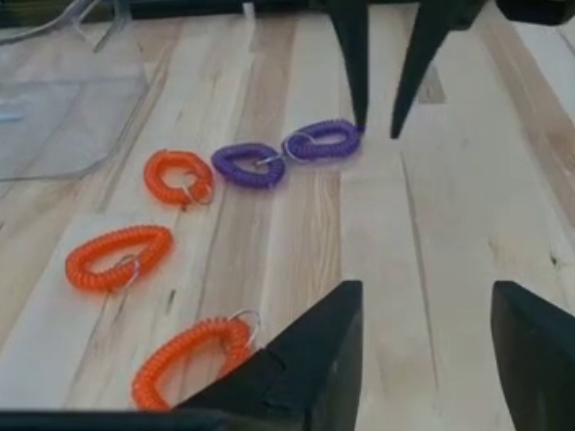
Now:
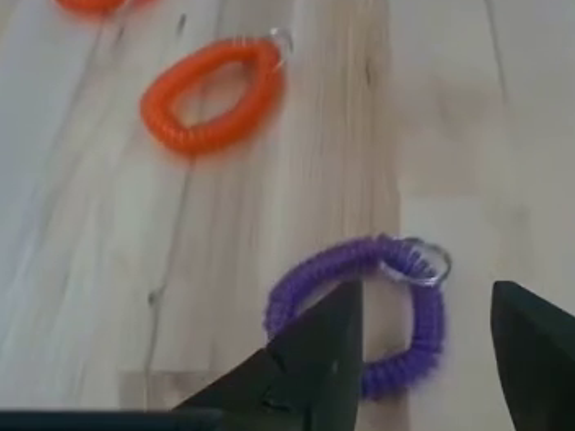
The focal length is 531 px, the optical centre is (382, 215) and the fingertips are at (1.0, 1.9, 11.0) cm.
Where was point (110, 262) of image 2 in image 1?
out of view
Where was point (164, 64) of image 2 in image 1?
[154, 339]
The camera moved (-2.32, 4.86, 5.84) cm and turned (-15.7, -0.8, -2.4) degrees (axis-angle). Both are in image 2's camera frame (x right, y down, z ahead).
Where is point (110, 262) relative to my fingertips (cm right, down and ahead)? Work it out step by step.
Same point in image 1: out of view, so can't triangulate
Depth by eye ~ 18.1 cm
Right of the camera = (x - centre x) * depth / focal length = (110 - 382) * 18.1 / 531 = -9.3 cm
Down from the camera = (y - centre y) * depth / focal length = (262 - 215) * 18.1 / 531 = 1.6 cm
Offset = (right, down, depth) - fingertips = (-9.3, 1.6, 18.1) - (1.0, 1.9, 11.0) = (-10.3, -0.3, 7.1) cm
Between the fingers? no
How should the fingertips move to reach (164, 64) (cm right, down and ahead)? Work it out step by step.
Same point in image 1: (154, 339)
Lens distortion: small
Corrected for the turn = (154, 339) rotated by (15.7, 0.8, 2.4) degrees = (166, 182)
Shift in y = 182 - 64 = 118 px
Pixels from centre = 182 - 215 = -33 px
Depth = (focal length * move down - pixels from centre * move ahead) / shift = (531 * 4.86 - (-33) * 5.84) / 118 = (2580.66 - (-192.72)) / 118 = 2773.38 / 118 = 23.5 cm
Right of the camera ~ -9.8 cm
Down from the camera ~ -6.7 cm
Offset = (right, down, depth) - fingertips = (-9.8, -6.7, 23.5) - (1.0, 1.9, 11.0) = (-10.8, -8.6, 12.5) cm
Between the fingers? no
